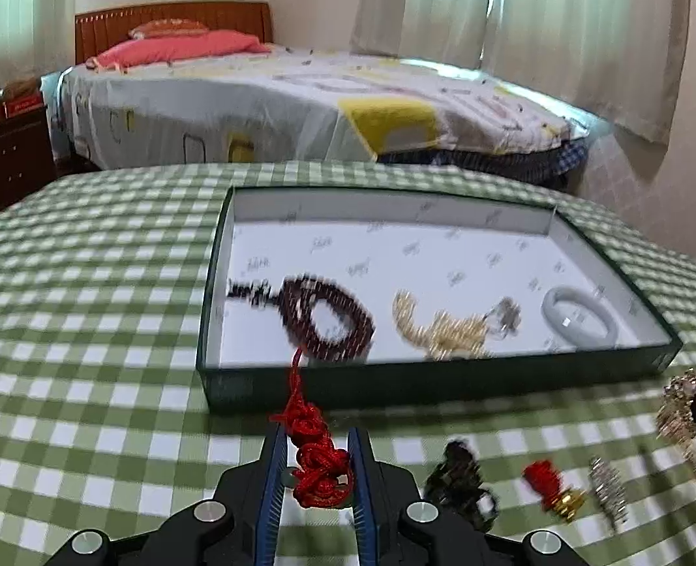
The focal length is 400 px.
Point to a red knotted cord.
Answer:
(315, 471)

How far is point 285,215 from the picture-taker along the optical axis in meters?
0.341

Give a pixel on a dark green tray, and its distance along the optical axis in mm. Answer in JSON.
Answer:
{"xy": [449, 373], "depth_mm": 183}

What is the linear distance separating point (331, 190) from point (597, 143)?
162.9cm

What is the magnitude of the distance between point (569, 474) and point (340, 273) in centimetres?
19.8

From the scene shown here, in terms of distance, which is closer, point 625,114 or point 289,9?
point 625,114

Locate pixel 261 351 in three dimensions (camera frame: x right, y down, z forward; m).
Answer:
(-0.047, 0.037, 0.214)

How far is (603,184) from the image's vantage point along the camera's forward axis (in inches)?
57.90

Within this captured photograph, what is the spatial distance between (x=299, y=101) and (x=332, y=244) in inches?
13.86

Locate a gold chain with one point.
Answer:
[442, 330]

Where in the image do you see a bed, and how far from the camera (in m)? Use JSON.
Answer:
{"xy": [305, 105], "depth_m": 0.557}

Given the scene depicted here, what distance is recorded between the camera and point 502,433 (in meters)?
0.187

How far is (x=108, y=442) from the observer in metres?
0.154

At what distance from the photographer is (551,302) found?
0.903 feet

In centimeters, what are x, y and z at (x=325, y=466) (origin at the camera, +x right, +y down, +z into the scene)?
(-0.6, 5.0, 10.2)

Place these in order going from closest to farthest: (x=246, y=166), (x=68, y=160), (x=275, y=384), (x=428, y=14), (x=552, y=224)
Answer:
1. (x=275, y=384)
2. (x=552, y=224)
3. (x=246, y=166)
4. (x=428, y=14)
5. (x=68, y=160)

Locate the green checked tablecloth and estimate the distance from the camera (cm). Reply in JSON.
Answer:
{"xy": [57, 373], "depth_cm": 18.1}

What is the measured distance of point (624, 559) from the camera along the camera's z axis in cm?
12.5

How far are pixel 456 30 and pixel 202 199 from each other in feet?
5.734

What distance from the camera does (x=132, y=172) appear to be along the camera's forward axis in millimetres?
497

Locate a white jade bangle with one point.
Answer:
(579, 317)

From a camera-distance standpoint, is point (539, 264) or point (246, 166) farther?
point (246, 166)

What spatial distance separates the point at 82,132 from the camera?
1.368 m
